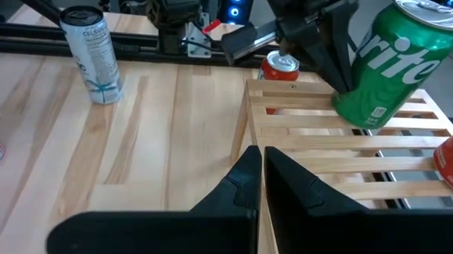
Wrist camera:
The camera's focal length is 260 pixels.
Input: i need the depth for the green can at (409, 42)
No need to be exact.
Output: 20cm.
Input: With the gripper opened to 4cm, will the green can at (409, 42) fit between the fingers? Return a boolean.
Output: False
